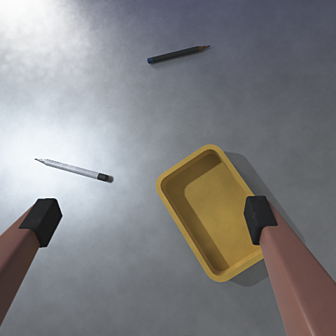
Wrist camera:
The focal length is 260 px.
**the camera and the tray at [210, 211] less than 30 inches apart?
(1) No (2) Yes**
(2)

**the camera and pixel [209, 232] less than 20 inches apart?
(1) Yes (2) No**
(1)

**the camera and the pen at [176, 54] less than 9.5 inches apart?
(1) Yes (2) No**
(2)

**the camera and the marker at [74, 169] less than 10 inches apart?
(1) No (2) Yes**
(1)

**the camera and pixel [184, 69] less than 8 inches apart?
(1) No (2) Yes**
(1)

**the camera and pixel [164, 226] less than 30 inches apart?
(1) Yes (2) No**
(1)

